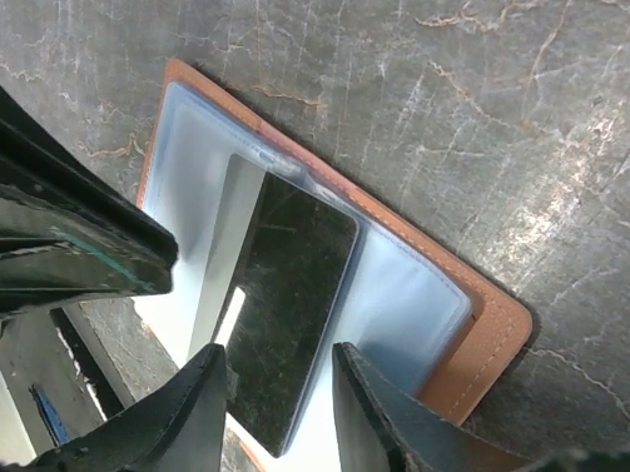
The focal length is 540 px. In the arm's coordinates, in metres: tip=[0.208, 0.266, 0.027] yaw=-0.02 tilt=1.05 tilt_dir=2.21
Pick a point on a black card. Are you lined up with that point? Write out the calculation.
Black card: pixel (299, 242)
Spot straight below the gripper: (312, 345)
Offset right in the image ~ -0.005 m
Offset up in the image ~ 0.030 m
Image right, in the arm's axes = (cos(yaw), sin(yaw)) = (cos(-0.02), sin(-0.02)) = (1.000, -0.020)
Image up, in the arm's axes = (-sin(yaw), cos(yaw)) = (0.020, 1.000)
Move = offset right * image right + offset up * image up = -0.005 * (1.000, -0.020) + 0.030 * (0.020, 1.000) = (-0.004, 0.030) m
New position = tip + move = (0.208, 0.266) + (-0.004, 0.030) = (0.204, 0.296) m
Length of the move = sqrt((-0.004)**2 + 0.030**2) = 0.030 m
Lined up (within 0.02 m)? 0.030 >= 0.02, so no
